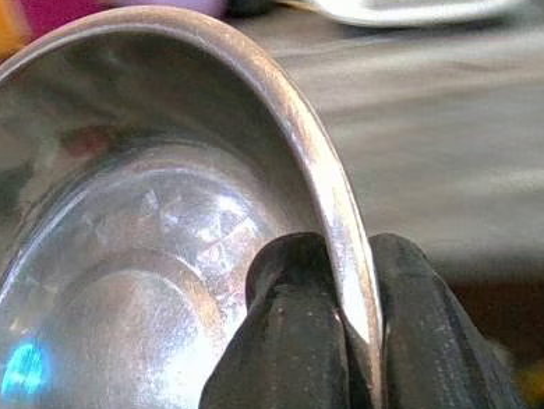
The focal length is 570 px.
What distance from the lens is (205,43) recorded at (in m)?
0.099

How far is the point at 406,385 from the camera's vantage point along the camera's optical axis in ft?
0.197

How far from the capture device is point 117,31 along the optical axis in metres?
0.119

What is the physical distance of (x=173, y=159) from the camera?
148 millimetres

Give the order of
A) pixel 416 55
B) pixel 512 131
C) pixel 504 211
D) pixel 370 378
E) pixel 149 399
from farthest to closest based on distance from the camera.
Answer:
pixel 416 55
pixel 512 131
pixel 504 211
pixel 149 399
pixel 370 378

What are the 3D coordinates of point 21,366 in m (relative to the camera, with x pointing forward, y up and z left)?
(0.157, -0.044, 0.068)

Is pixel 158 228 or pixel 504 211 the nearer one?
pixel 158 228

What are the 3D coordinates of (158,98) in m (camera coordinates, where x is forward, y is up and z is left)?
(0.134, 0.024, 0.026)

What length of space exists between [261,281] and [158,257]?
68mm

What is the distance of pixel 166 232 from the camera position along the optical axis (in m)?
0.144

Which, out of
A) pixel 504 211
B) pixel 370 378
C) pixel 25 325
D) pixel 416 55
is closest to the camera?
pixel 370 378

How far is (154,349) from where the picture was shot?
13.3cm

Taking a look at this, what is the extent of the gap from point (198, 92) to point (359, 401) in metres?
0.077

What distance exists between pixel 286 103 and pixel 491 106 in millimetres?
356

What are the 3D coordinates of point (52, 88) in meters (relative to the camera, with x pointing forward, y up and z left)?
(0.143, 0.028, 0.053)

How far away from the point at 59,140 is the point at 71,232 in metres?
0.026

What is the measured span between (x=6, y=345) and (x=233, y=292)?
75mm

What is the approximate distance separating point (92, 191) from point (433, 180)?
0.705 feet

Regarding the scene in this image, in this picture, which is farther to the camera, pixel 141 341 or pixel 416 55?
pixel 416 55

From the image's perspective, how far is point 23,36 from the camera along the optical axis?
69.3 centimetres

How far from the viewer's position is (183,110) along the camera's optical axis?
133 millimetres

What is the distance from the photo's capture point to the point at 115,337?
0.464 ft

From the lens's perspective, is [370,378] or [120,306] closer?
[370,378]
